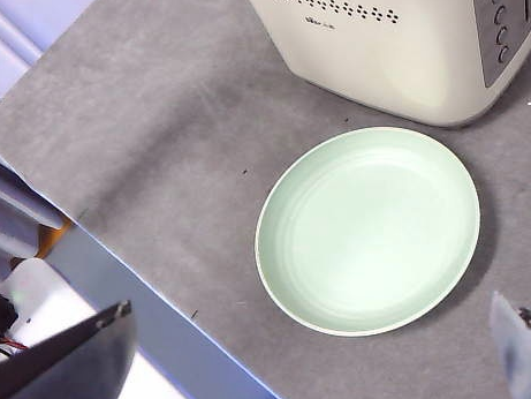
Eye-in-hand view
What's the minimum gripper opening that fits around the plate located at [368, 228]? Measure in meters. 0.196 m
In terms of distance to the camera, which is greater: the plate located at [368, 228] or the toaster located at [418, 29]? The plate
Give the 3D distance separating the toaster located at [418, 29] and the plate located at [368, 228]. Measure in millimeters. 172 mm
